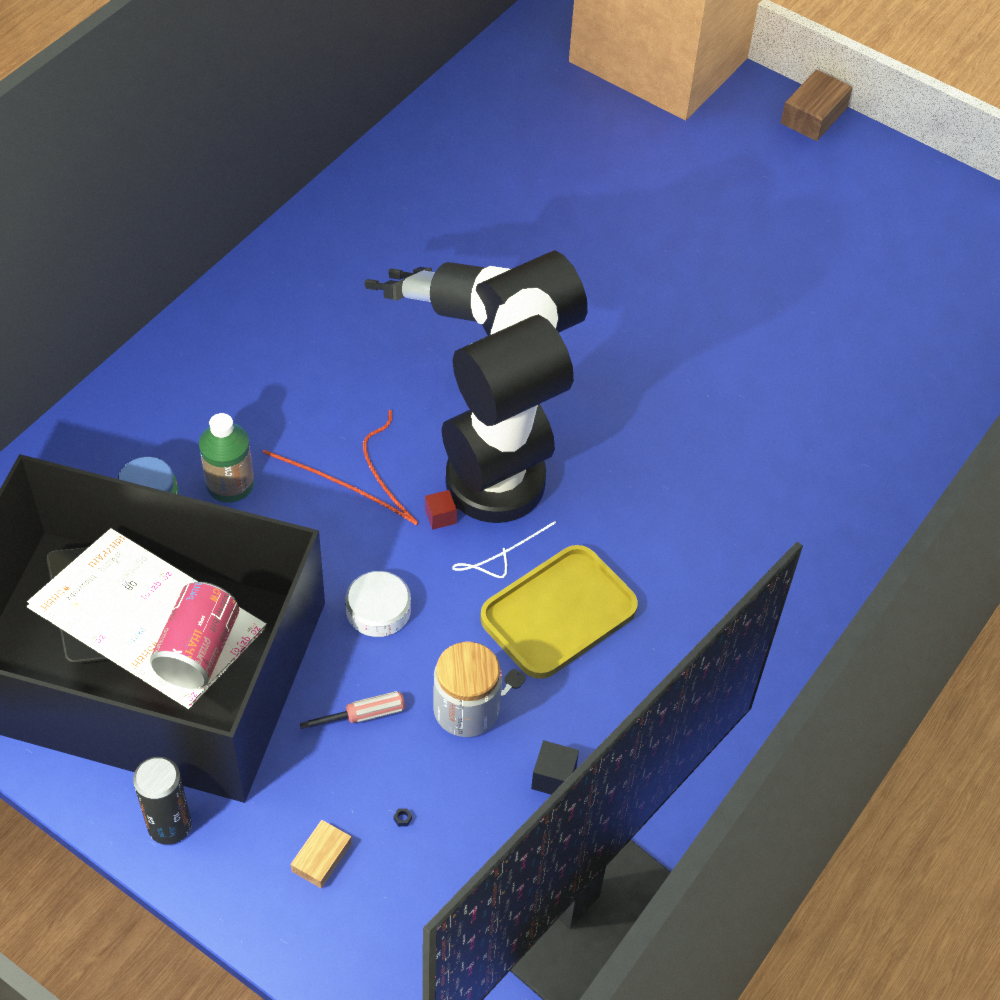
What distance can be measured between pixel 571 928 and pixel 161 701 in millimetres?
590

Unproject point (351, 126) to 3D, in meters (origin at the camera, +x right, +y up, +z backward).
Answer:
(-0.236, 0.593, -2.771)

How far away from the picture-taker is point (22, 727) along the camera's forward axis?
2.132m

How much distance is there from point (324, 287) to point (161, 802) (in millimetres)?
922

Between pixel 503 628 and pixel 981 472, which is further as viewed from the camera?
pixel 503 628

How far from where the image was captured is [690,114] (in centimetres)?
286.7

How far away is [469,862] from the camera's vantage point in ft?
6.873

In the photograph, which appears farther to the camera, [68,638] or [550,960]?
[68,638]

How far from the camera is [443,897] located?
206.8 cm

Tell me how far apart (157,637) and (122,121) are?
0.681 m

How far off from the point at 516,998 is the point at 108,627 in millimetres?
656

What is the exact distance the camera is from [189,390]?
249.9cm

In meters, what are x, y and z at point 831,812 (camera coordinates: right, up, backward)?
(0.457, -0.431, -2.405)

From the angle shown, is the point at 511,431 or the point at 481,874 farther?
the point at 511,431

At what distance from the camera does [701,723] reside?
1.900m

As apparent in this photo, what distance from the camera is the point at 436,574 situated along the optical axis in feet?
7.651

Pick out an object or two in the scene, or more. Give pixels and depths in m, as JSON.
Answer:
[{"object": "can", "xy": [194, 635], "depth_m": 2.042}, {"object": "cube", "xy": [553, 766], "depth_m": 2.122}]

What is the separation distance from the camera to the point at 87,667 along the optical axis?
2227 mm
